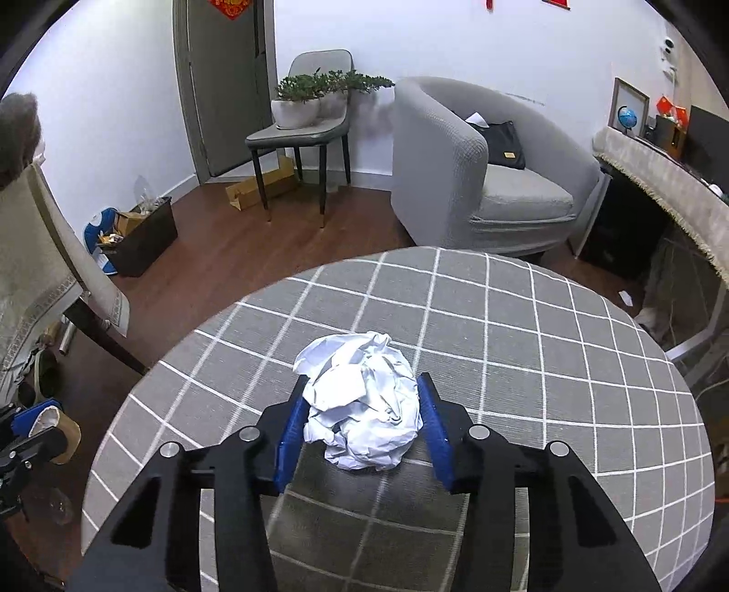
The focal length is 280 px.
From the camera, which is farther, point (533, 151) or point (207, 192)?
point (207, 192)

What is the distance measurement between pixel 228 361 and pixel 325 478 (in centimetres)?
9.0

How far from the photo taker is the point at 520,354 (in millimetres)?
153

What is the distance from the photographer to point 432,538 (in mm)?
88

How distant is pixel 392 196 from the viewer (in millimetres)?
1067

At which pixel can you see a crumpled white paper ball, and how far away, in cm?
[363,414], 9.5 cm

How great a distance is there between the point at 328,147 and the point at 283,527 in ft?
5.42

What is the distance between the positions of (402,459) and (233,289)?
3.241ft

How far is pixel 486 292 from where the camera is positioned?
0.19 metres

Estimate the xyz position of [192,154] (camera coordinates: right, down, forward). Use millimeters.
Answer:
(-1336, -1189, 1634)

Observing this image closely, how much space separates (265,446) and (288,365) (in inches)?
3.13

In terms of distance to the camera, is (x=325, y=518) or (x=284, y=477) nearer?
(x=284, y=477)

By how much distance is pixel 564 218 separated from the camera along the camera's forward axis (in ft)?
2.62

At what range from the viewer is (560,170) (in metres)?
0.78

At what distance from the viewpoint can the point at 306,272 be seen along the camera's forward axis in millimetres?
203

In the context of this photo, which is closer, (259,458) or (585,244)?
(259,458)

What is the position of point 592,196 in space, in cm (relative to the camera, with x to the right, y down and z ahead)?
(106.0, -51.3, 89.3)

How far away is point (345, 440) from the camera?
0.10 meters
